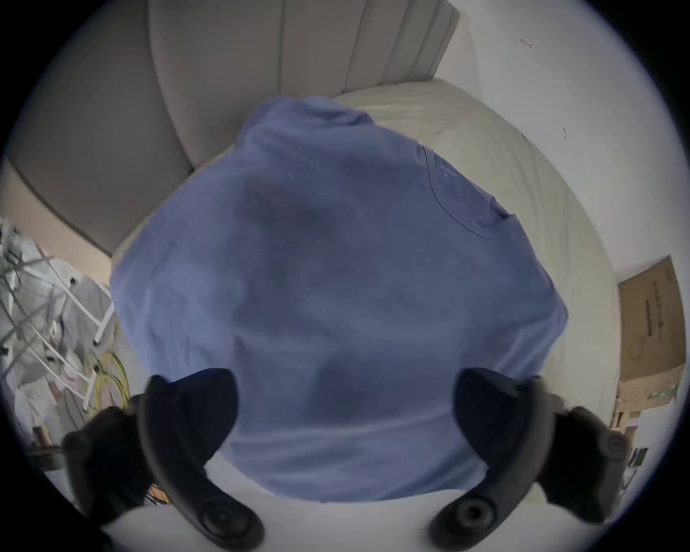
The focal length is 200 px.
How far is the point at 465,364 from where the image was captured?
16.8 cm

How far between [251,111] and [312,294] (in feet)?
0.868

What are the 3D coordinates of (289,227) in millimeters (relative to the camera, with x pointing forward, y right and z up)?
(177, -50, 45)

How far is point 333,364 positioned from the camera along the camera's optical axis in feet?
0.502

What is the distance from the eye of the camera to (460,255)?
0.201 metres

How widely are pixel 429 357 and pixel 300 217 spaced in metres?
0.173

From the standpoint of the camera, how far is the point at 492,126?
0.396 metres

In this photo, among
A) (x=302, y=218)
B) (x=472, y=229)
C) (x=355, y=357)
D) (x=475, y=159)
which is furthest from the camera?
(x=475, y=159)

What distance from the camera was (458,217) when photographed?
0.704ft

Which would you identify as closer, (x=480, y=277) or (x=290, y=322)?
(x=290, y=322)

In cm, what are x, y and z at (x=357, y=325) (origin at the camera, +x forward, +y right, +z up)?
(16.4, 1.0, -4.0)

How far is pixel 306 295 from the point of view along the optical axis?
167 millimetres

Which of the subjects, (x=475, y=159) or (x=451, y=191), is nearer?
(x=451, y=191)

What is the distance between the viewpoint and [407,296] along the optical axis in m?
0.178

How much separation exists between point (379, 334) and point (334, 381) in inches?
2.11

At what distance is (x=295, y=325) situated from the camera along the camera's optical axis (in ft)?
0.523

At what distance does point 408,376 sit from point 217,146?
34.7 centimetres

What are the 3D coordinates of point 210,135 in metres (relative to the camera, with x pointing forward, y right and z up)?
(0.180, -0.170, 0.179)

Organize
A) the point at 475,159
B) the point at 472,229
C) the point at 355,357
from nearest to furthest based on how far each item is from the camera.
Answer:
the point at 355,357 → the point at 472,229 → the point at 475,159

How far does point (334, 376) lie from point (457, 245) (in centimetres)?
18.3

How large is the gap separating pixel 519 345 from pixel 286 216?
29.6 centimetres

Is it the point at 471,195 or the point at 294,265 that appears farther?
the point at 471,195

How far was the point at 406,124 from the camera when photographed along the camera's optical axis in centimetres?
28.2
